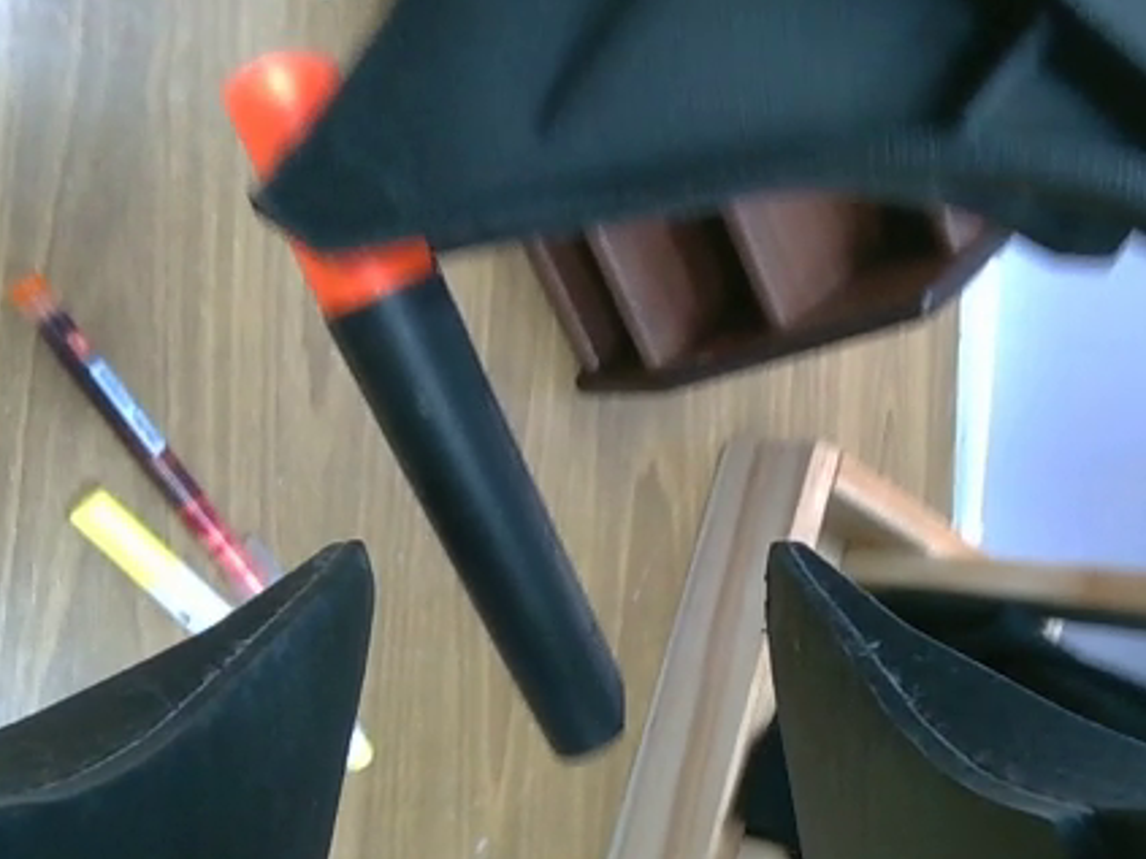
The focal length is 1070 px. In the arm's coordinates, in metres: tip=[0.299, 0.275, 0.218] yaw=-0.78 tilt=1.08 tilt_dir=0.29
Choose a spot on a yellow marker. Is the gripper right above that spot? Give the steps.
Yellow marker: pixel (101, 516)
Spot straight below the gripper: (547, 564)
Error right in the image ≈ -0.001 m
Error up in the image ≈ -0.002 m
Image right, in the arm's axes = (cos(yaw), sin(yaw)) = (cos(-0.78), sin(-0.78)) = (0.711, -0.703)
Image up, in the arm's axes = (-sin(yaw), cos(yaw)) = (0.703, 0.711)
Move = error right × image right + error up × image up = -0.001 × (0.711, -0.703) + (-0.002) × (0.703, 0.711) = (-0.002, -0.001) m
Goal = tip + move = (0.299, 0.275) + (-0.002, -0.001) = (0.297, 0.274) m
Length of the move = √((-0.002)² + (-0.001)²) = 0.002 m
Lined up (within 0.02 m)? 0.002 < 0.02, so yes
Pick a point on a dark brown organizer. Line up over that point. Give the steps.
Dark brown organizer: pixel (662, 304)
Spot straight below the gripper: (547, 564)
Error right in the image ≈ 0.177 m
Error up in the image ≈ 0.067 m
Image right, in the arm's axes = (cos(yaw), sin(yaw)) = (cos(-0.78), sin(-0.78)) = (0.711, -0.703)
Image up, in the arm's axes = (-sin(yaw), cos(yaw)) = (0.703, 0.711)
Move = error right × image right + error up × image up = 0.177 × (0.711, -0.703) + 0.067 × (0.703, 0.711) = (0.173, -0.077) m
Goal = tip + move = (0.299, 0.275) + (0.173, -0.077) = (0.472, 0.198) m
Length of the move = √(0.173² + (-0.077)²) = 0.189 m
Already lined up (within 0.02 m)? 0.189 ≥ 0.02, so no
